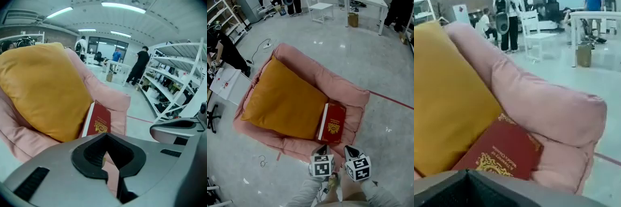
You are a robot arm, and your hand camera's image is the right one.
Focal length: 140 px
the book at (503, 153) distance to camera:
36cm
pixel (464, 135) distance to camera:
37cm
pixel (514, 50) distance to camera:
325cm
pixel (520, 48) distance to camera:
339cm
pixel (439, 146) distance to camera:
32cm
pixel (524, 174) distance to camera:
36cm
